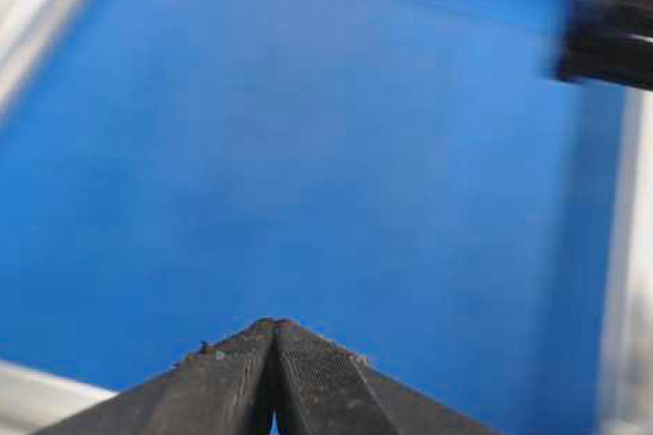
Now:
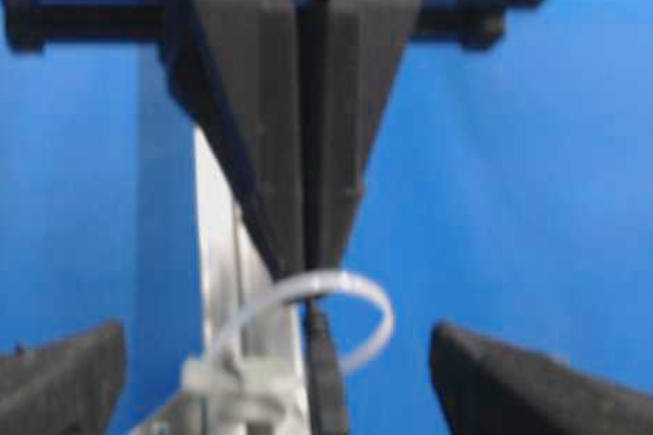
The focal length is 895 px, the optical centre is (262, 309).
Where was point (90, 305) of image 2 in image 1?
[490, 326]
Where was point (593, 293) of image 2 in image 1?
out of view
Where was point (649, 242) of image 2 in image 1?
out of view
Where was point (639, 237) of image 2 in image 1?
out of view
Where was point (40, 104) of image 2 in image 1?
[465, 114]
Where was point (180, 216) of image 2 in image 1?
[590, 261]
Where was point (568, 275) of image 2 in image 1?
out of view
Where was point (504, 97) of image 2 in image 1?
out of view
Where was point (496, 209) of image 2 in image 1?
out of view
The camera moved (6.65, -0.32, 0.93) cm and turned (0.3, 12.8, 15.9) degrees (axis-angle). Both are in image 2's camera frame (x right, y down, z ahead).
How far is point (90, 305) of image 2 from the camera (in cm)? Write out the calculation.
In image 1: (490, 326)
Lens distortion: small
With the camera's turn undone = (490, 326) rotated by (-0.3, -12.8, -15.9) degrees = (285, 296)
Disparity in x = 285 - 90 = 195 px
Pixels from centre = 285 - 262 = 23 px
Depth = (focal length · move right - pixels from centre · move ahead) / disparity = (895 · 6.65 - 23 · 0.93) / 195 = (5951.75 - 21.39) / 195 = 5930.36 / 195 = 30.4 cm
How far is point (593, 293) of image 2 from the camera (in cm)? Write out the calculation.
In image 1: out of view, so can't triangulate
Depth by eye ≈ 32.6 cm
